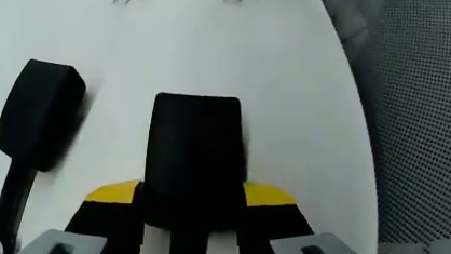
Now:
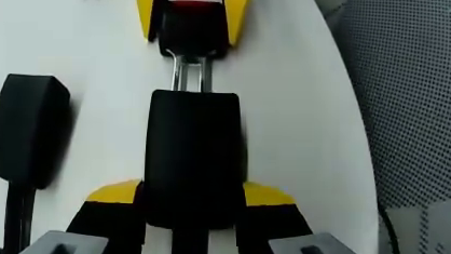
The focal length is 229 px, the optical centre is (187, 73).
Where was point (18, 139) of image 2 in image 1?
[29, 120]
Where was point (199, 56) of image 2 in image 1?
moved
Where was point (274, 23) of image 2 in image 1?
[292, 43]
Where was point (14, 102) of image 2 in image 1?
[31, 85]
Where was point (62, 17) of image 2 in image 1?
[88, 17]
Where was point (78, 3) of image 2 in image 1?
[105, 7]
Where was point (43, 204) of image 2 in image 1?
[42, 186]
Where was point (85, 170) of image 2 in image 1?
[89, 160]
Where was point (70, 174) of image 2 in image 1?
[73, 162]
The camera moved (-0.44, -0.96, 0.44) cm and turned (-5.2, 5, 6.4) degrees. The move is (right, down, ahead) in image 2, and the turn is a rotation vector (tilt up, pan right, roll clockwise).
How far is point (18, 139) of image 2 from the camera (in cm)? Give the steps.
In image 1: (29, 120)
Lens distortion: too large to triangulate
Depth by eye ≈ 10.7 cm
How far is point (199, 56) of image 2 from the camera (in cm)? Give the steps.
In image 1: it moved, so can't triangulate
Depth by eye ≈ 16.4 cm
